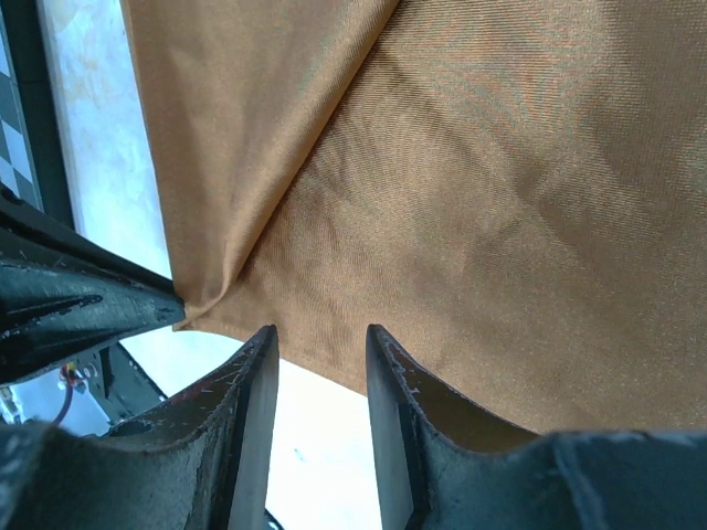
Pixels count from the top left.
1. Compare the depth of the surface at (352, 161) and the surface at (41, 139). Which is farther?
surface at (41, 139)
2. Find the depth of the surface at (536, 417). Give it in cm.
15.0
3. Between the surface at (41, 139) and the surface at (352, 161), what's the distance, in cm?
26.0
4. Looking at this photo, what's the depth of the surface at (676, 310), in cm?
11.5
